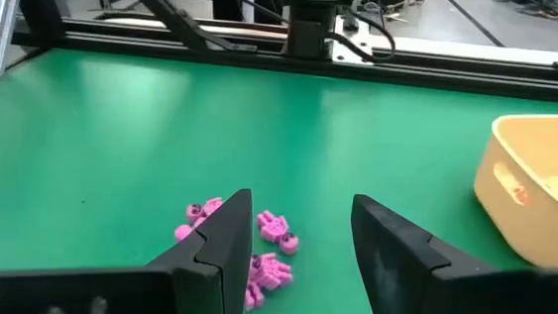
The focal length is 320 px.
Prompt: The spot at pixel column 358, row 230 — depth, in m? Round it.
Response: Roughly 0.10 m

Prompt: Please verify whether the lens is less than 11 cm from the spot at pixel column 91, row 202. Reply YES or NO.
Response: NO

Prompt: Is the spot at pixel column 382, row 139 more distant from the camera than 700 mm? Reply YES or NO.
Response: NO

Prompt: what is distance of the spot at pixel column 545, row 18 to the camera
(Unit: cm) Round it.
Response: Roughly 306 cm

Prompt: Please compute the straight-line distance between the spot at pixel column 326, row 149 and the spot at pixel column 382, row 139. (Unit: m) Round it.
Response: Roughly 0.06 m

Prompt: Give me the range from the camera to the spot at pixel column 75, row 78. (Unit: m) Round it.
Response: Roughly 0.38 m

